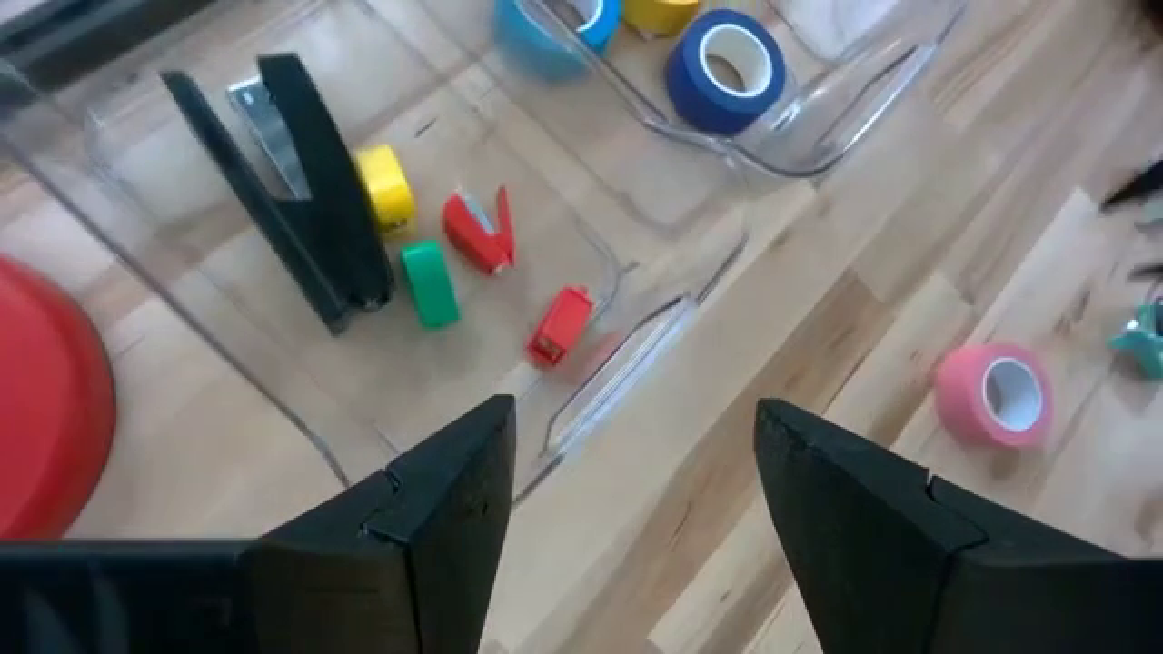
What width must the gripper clear to close on the tape at 994,400, in mm? Format: JSON
=> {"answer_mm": 66}
depth from camera for the black stapler at 317,226
(Unit: mm) Format: JSON
=> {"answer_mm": 243}
